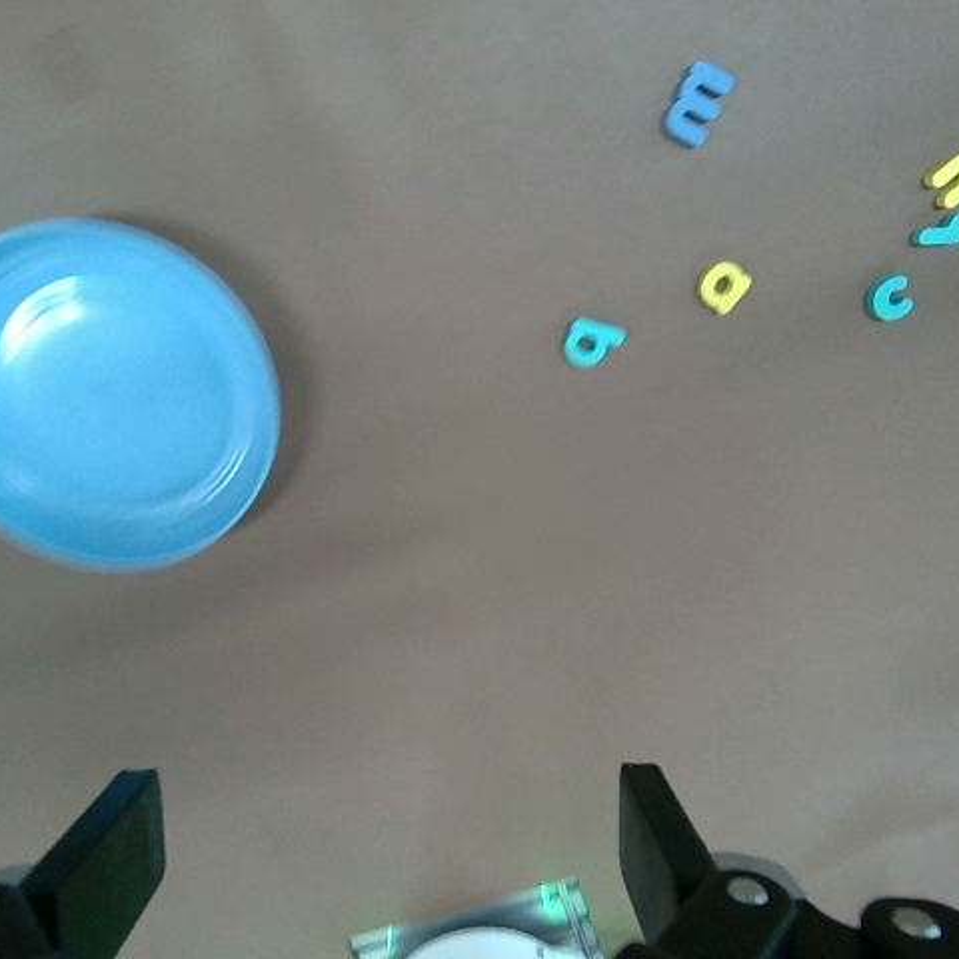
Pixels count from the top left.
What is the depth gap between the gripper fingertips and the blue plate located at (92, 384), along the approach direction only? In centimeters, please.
Around 28.9 centimeters.

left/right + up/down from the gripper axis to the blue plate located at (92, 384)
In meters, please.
Left by 0.192 meters; up by 0.097 meters.

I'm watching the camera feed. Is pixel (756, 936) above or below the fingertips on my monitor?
Below.

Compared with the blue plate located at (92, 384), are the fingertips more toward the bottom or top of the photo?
Bottom.

